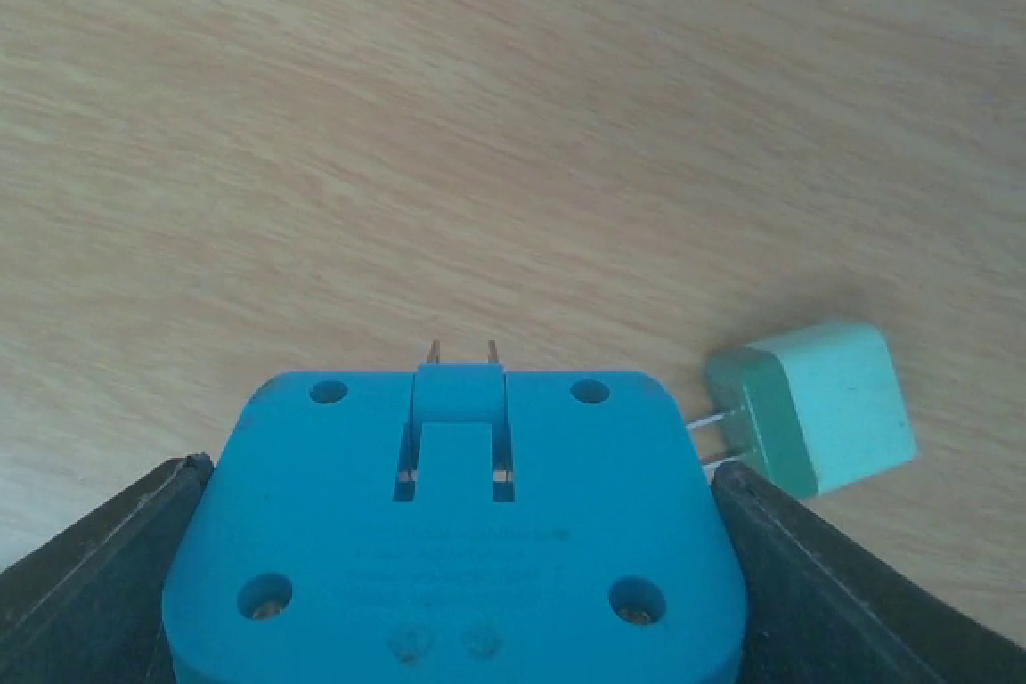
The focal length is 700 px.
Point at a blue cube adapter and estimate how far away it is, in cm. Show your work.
Position in the image: (442, 522)
Opposite edges: (191, 522), (720, 522)
Apparent size = 720 − 191 = 529 px
Actual size ≈ 6.3 cm
Depth = focal length × actual size / apparent size = 700 × 6.3 / 529 = 8.3 cm
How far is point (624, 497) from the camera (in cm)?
8.5
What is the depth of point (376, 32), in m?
0.214
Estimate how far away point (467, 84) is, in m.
0.215
